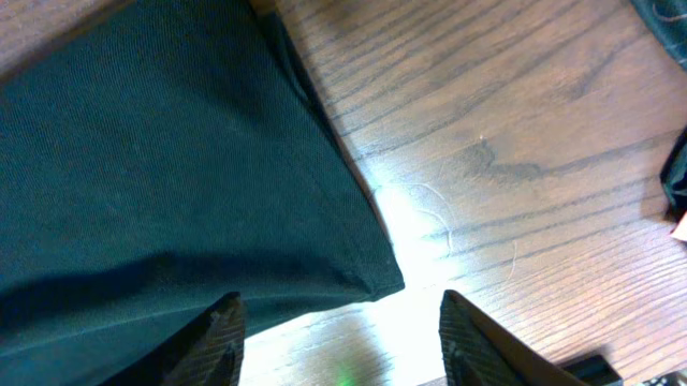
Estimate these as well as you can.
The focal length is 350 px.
i need the depth for the spot at pixel (235, 302)
A rough figure will do. Don't use digits.
Three inches
What distance separates the spot at pixel (116, 168) from the camera? A rough figure will do. Don't use digits.
Six inches
Which sits further from the lens, the spot at pixel (227, 103) or the spot at pixel (361, 253)?
The spot at pixel (361, 253)
Distance of the spot at pixel (235, 302) relative to the spot at pixel (227, 103)? A rough figure will do. Don't use digits.
Three inches
In this picture, how far from the camera is the spot at pixel (87, 327)? A rough figure will do. Don't use digits.
Seven inches
So which is further, the spot at pixel (623, 128) or the spot at pixel (221, 84)?
The spot at pixel (623, 128)
